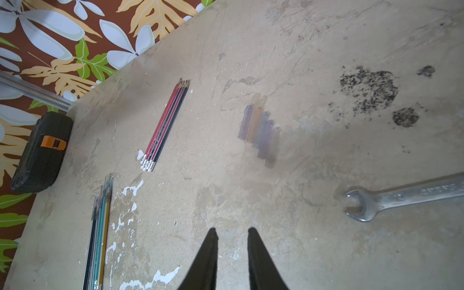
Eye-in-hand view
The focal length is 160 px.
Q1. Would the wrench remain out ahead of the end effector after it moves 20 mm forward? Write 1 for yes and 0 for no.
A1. 1

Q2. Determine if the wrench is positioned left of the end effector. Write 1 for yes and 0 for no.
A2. 0

